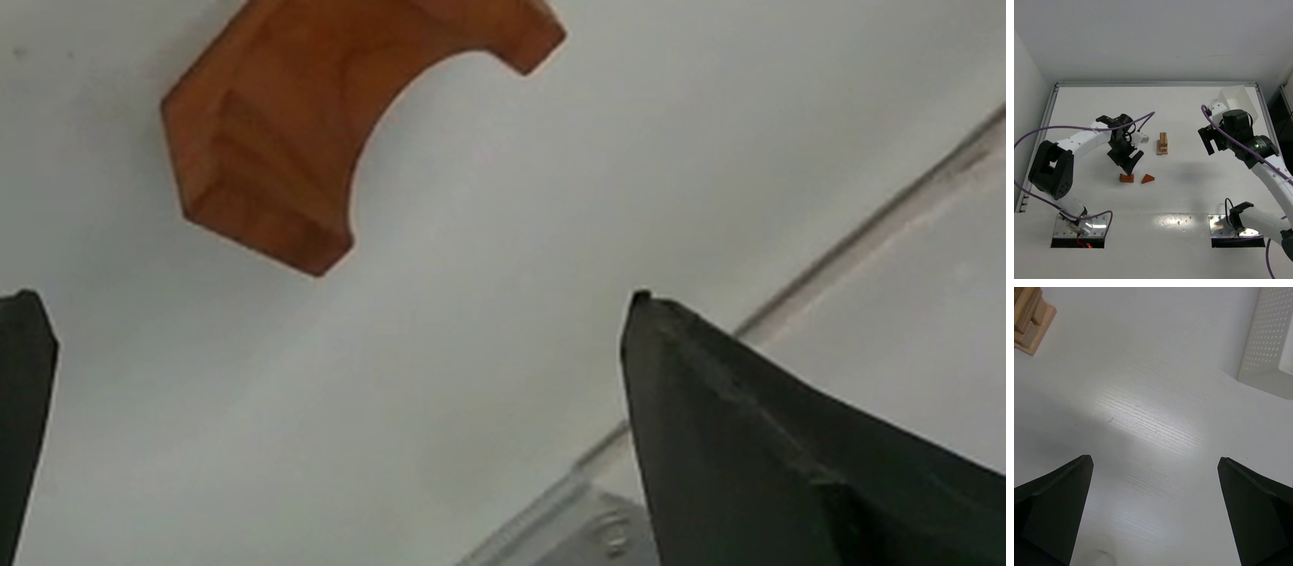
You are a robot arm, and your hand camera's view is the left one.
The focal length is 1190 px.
(1) Along the approach direction, how far must the gripper still advance to reach the arch block @ [354, 71], in cm? Leave out the unit.
Solution: 5.4
(2) Which direction and how far sideways to align the fingertips with the arch block @ [354, 71], in cm? Leave out the unit. Positive means right.
Solution: 0.2
